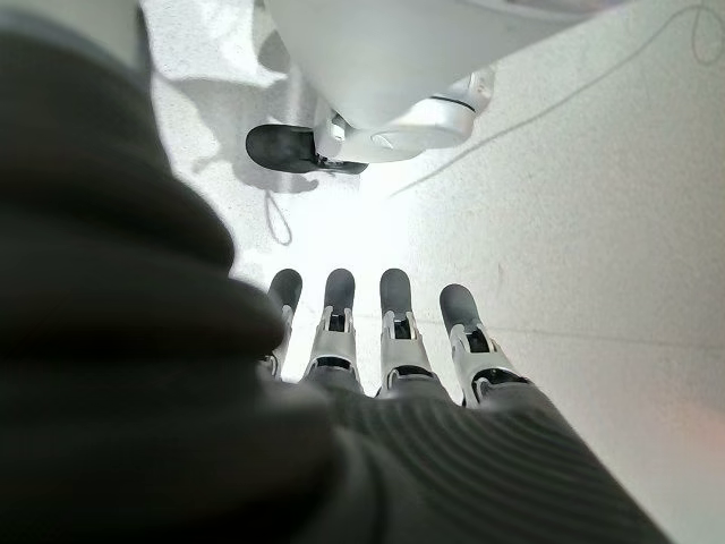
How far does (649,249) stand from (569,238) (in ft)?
0.506

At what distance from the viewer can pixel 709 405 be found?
0.629 meters

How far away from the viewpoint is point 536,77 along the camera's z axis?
0.488 meters

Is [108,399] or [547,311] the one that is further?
[547,311]

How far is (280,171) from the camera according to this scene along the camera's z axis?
47.7cm

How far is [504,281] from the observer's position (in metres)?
0.536

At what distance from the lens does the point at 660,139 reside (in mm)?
527

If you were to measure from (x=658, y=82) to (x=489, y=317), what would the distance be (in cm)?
45.0

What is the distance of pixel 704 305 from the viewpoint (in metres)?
0.590

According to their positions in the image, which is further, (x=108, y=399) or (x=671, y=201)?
(x=671, y=201)

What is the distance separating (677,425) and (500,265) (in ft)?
1.655

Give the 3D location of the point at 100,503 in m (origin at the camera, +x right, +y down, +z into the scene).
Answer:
(-0.028, 0.027, 0.039)

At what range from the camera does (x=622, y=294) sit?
0.563 metres

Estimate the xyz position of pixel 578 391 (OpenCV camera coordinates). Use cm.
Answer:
(42.4, 20.4, 58.4)

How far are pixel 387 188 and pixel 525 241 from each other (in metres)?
0.235

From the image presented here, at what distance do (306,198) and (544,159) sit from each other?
365mm

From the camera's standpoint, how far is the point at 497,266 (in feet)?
1.741

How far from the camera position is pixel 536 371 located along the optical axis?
22.35 inches

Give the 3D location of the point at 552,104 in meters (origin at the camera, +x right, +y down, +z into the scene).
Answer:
(0.322, -0.251, 0.497)

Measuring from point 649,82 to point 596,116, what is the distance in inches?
4.22
